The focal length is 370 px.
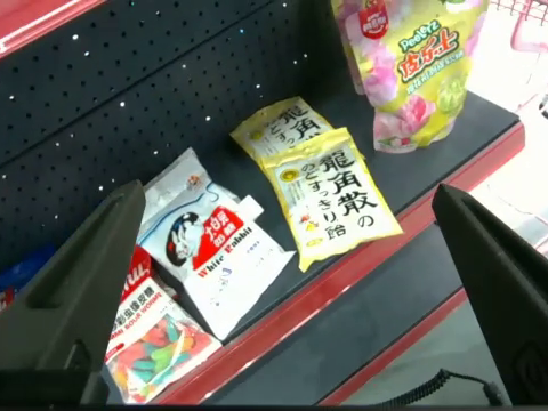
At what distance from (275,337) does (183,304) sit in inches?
4.88

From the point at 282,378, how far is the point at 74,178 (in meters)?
0.553

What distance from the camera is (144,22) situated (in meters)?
0.447

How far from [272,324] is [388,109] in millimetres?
306

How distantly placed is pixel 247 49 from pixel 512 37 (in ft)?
2.146

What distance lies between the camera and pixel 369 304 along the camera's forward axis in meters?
0.811

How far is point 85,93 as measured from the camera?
0.454 m

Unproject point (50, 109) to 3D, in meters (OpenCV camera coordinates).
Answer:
(-0.268, -0.116, 0.442)

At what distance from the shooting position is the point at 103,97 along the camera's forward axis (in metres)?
0.469

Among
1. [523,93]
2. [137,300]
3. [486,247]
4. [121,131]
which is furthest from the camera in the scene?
[523,93]

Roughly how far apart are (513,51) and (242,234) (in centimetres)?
84.3

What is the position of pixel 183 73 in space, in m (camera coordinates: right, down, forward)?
(-0.125, -0.180, 0.512)

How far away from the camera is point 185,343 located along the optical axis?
1.411 feet

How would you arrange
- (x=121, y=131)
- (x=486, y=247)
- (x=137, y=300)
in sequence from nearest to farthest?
(x=486, y=247), (x=137, y=300), (x=121, y=131)

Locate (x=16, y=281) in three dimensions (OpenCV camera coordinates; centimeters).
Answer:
(-35.8, 10.6, 50.5)

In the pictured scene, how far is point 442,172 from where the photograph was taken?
0.509 m

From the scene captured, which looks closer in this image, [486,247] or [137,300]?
[486,247]

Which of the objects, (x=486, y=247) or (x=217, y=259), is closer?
(x=486, y=247)

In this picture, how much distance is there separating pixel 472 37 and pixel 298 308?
15.39 inches

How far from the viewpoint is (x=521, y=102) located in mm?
1080

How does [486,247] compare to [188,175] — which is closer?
[486,247]

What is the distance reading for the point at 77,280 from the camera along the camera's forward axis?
0.082 metres

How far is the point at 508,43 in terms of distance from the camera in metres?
0.884
